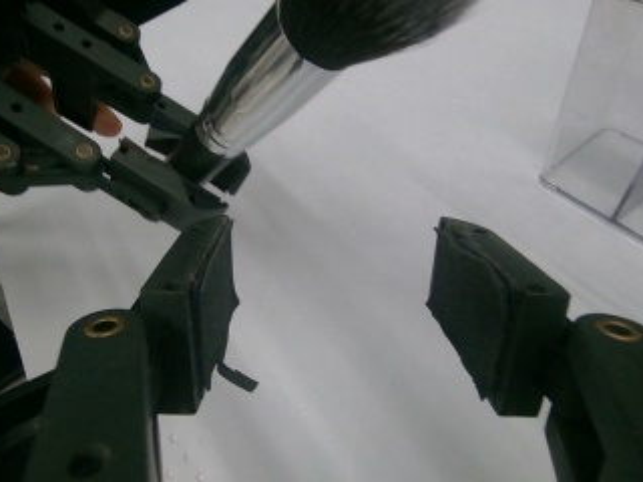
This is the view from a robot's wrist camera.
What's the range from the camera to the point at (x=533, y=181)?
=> 24.3 cm
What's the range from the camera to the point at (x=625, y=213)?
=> 21.1 cm
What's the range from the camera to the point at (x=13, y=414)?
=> 6.4 cm
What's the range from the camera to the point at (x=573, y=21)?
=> 31.9 cm
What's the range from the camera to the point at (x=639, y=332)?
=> 7.1 cm
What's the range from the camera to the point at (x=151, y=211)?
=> 14.7 cm
